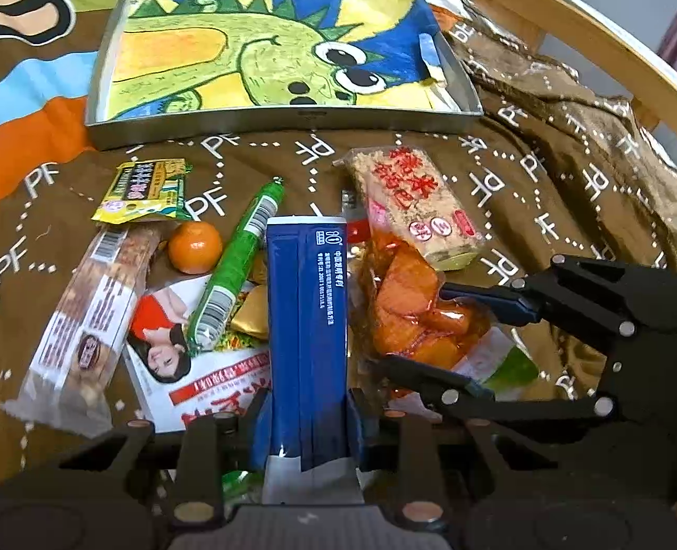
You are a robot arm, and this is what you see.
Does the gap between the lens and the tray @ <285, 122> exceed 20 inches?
no
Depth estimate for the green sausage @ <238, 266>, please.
8.3 inches
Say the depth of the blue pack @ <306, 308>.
5.9 inches
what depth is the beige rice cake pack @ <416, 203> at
10.3 inches
